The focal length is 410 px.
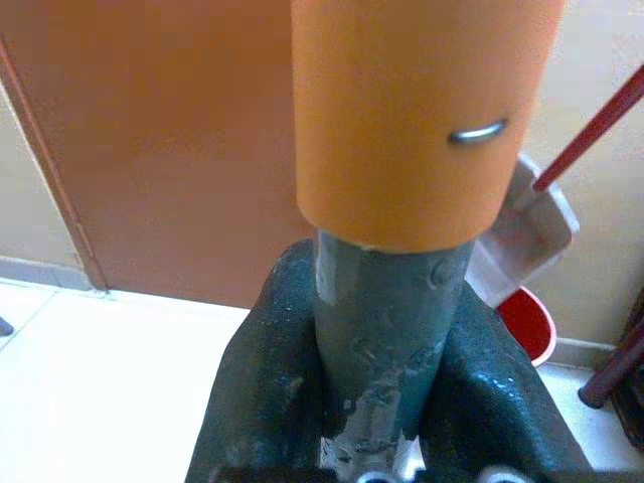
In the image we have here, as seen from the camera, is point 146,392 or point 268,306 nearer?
point 268,306

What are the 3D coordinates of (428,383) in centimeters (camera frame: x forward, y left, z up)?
(6.4, -1.6, -2.2)

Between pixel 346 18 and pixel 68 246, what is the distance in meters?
1.11

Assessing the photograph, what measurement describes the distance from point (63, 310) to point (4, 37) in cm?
61.2

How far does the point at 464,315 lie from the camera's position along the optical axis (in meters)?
0.07

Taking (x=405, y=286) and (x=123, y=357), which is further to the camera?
(x=123, y=357)

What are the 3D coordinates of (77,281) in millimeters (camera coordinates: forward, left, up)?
(1035, 630, -97)

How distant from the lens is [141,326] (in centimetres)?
99.3

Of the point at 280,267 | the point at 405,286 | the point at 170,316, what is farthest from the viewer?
the point at 170,316

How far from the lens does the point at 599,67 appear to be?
617 mm

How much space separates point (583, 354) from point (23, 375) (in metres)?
1.26

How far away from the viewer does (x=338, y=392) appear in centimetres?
6.4

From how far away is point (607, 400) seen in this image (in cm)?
89.0

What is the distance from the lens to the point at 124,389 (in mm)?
869

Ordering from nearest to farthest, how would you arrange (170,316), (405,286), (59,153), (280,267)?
(405,286), (280,267), (59,153), (170,316)

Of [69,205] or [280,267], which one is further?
[69,205]

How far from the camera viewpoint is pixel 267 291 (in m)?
0.07

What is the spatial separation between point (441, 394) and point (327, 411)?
0.02 m

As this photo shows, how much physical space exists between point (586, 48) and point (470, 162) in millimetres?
721

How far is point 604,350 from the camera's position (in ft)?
3.13

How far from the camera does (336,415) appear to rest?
0.07m

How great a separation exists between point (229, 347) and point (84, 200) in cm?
95.1

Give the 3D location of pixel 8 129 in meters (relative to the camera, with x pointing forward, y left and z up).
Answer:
(0.802, 0.626, 0.225)
